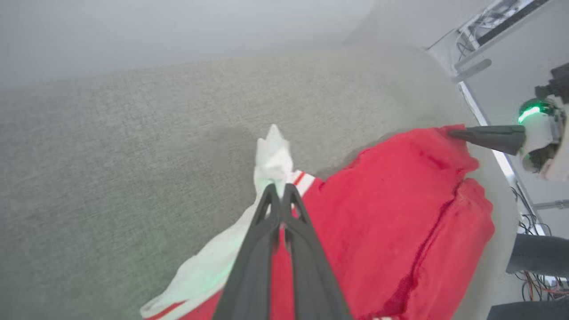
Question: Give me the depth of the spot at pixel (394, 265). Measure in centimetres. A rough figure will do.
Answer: I'd say 22 centimetres.

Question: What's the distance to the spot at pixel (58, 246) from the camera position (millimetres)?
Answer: The camera is 137 millimetres from the spot at pixel (58, 246).

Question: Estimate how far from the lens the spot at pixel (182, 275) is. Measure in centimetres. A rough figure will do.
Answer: The spot at pixel (182, 275) sits about 16 centimetres away.

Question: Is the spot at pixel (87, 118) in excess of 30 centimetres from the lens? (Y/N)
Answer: N.

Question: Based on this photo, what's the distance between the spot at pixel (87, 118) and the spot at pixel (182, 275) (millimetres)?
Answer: Just about 152 millimetres.

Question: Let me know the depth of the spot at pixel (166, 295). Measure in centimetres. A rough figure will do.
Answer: Around 15 centimetres.

